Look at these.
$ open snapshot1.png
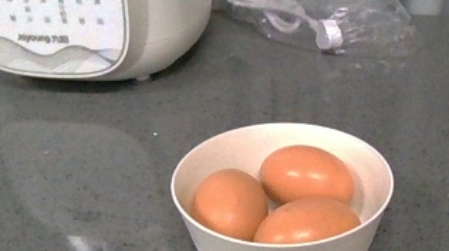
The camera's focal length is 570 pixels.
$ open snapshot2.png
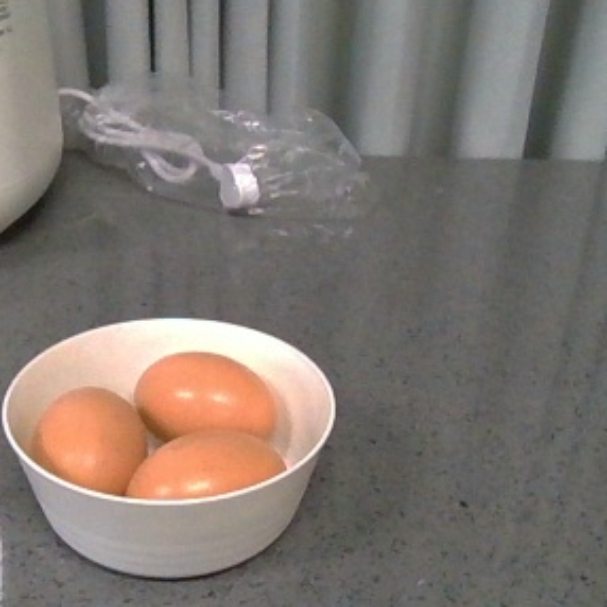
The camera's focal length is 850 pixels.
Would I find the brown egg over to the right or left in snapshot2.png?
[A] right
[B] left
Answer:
[B]
